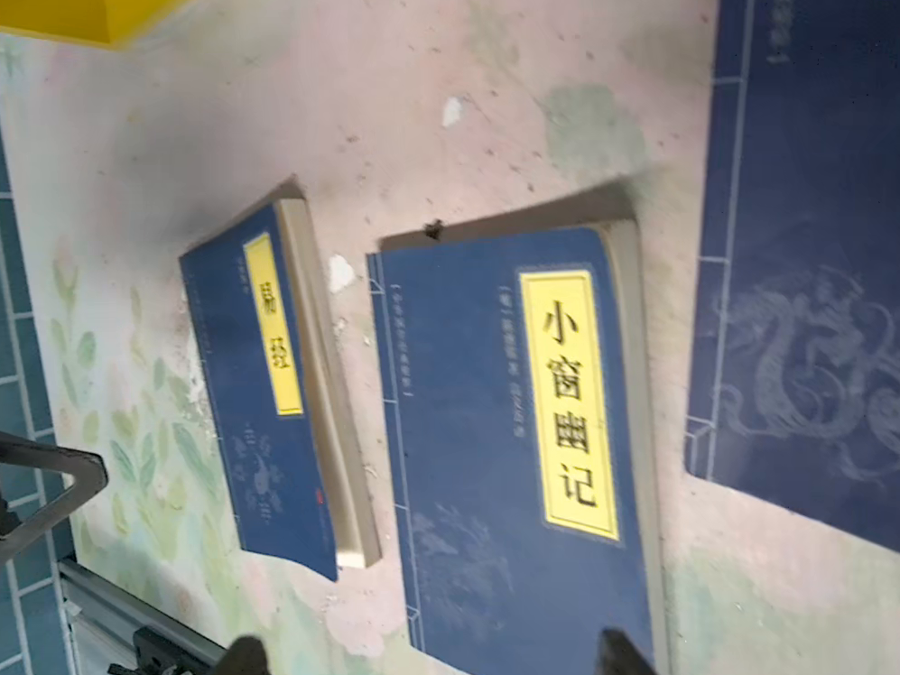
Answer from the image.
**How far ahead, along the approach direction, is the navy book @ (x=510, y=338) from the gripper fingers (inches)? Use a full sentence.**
The remaining forward travel before the fingers are even with the navy book @ (x=510, y=338) is 5.6 inches.

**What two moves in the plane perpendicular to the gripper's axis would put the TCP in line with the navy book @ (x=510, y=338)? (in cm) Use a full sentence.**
To center the navy book @ (x=510, y=338) on the tool axis, the gripper moves 3.5 centimetres right and 2.6 centimetres down.

